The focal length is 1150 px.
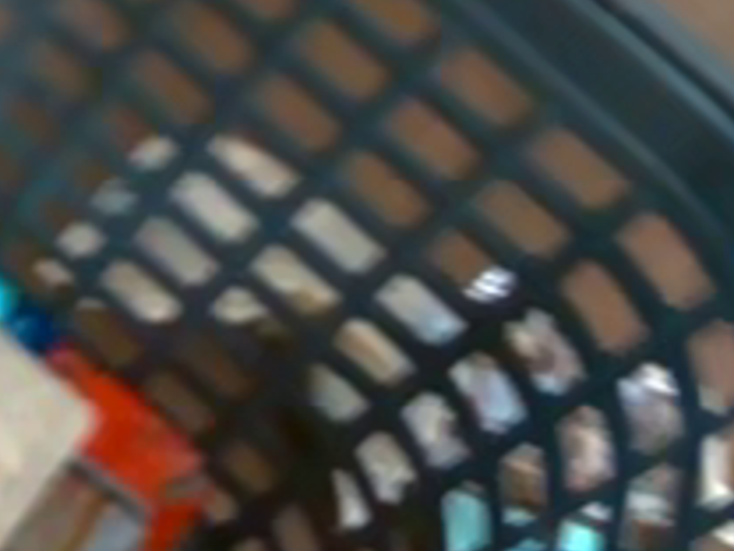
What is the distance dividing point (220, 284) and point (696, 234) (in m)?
0.148

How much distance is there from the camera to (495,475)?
0.342m

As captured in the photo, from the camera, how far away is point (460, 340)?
35.8 cm

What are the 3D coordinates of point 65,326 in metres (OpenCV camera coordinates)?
(-0.108, 0.018, 0.402)

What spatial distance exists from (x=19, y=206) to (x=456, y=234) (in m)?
0.151

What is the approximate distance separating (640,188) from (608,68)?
0.112 ft

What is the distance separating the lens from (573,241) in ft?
1.099

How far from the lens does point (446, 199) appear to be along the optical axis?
1.119 feet

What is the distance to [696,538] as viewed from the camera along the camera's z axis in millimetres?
270

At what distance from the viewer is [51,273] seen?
39.8 centimetres

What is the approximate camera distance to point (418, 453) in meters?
0.366

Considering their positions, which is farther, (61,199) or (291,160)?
(61,199)

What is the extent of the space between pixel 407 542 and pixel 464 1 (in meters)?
0.160

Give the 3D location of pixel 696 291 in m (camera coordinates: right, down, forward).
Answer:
(0.088, 0.003, 0.326)

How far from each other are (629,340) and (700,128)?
0.202 ft

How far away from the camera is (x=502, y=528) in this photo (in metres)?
0.328

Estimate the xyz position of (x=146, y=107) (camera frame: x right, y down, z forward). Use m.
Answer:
(-0.071, -0.054, 0.359)

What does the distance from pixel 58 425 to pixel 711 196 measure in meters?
0.180

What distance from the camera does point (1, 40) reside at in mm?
359
